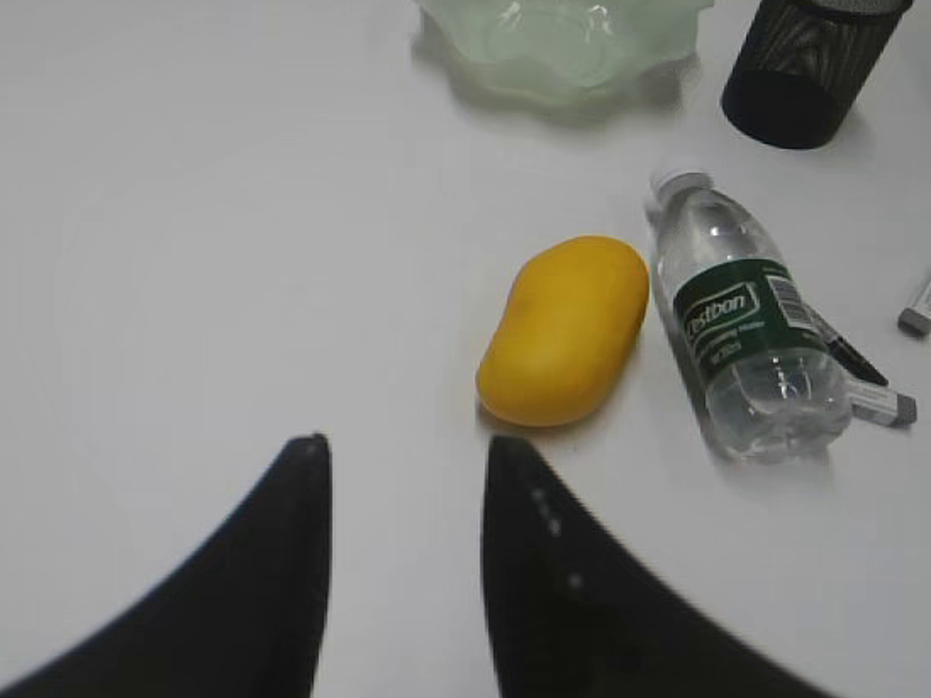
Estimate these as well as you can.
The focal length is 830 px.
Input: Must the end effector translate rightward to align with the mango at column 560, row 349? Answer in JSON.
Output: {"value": true}
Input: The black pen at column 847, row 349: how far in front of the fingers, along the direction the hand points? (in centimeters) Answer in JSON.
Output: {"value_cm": 29.8}
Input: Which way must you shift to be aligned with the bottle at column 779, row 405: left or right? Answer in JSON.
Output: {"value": "right"}
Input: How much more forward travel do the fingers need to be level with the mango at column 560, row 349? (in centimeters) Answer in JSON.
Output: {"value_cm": 24.2}
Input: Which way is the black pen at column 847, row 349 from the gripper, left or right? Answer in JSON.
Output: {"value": "right"}
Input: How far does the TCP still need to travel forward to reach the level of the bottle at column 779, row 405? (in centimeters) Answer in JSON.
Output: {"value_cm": 22.2}
